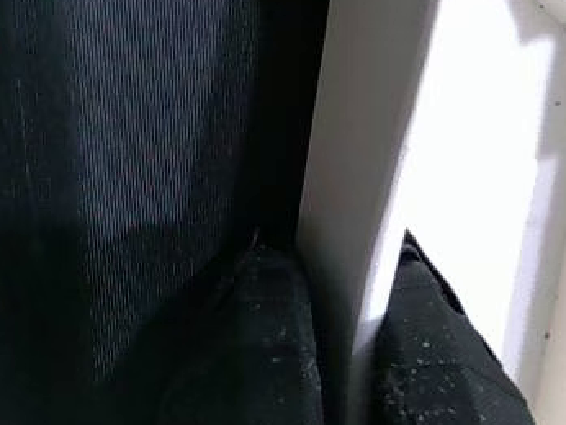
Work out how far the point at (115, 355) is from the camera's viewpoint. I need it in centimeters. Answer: 9.6 centimeters, roughly.
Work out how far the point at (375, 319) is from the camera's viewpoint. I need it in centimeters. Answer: 7.4 centimeters, roughly.
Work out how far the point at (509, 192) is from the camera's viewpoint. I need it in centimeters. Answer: 17.7 centimeters, roughly.
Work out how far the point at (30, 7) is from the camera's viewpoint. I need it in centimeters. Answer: 8.8 centimeters, roughly.
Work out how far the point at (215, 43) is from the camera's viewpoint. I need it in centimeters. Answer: 9.7 centimeters, roughly.
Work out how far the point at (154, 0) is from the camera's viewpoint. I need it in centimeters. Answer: 9.3 centimeters, roughly.
